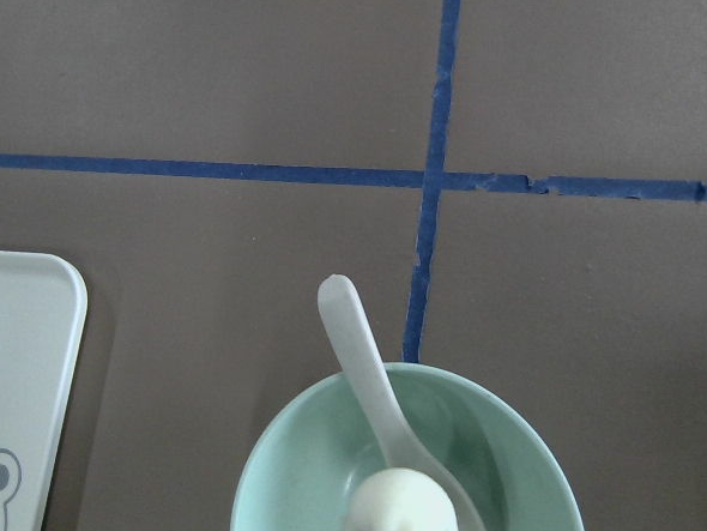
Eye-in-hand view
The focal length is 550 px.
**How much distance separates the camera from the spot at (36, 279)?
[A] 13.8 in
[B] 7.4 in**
A

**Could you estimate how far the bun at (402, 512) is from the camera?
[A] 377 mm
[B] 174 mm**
B

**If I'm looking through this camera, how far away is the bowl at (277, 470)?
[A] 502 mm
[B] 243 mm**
B

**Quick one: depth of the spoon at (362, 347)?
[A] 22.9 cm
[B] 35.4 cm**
A

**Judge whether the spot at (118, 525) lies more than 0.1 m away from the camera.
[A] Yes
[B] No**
A

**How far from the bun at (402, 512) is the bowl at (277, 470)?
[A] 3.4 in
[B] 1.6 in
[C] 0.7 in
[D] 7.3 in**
A

